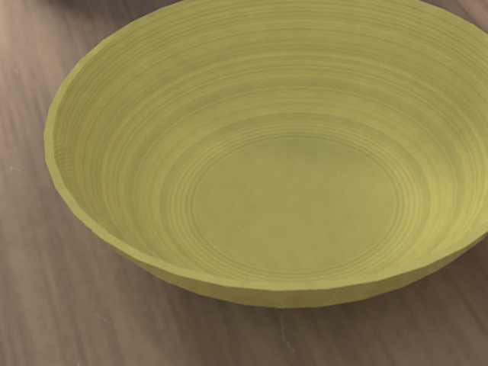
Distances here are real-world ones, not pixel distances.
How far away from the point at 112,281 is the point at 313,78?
123 mm

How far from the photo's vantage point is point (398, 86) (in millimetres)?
443

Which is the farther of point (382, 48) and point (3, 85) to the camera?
point (3, 85)

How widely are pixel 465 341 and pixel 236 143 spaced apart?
12.7 centimetres

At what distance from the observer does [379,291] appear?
0.341 meters

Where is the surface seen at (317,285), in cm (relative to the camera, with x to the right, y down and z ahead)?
(2.1, 3.0, 32.6)

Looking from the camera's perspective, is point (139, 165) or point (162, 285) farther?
point (139, 165)

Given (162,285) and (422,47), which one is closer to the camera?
(162,285)

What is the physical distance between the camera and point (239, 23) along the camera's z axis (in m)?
0.455

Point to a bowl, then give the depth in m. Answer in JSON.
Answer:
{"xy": [280, 146], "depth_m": 0.443}

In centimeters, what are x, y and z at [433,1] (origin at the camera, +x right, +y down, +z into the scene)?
(8.9, -8.5, 52.5)

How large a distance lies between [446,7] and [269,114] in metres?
0.120

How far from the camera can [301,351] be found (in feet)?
1.205

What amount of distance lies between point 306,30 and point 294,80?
2.1 centimetres

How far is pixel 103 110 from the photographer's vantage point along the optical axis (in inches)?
16.58

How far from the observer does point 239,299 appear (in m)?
0.340

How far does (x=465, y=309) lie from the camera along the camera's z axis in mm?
378

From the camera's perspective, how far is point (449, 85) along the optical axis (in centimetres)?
42.9
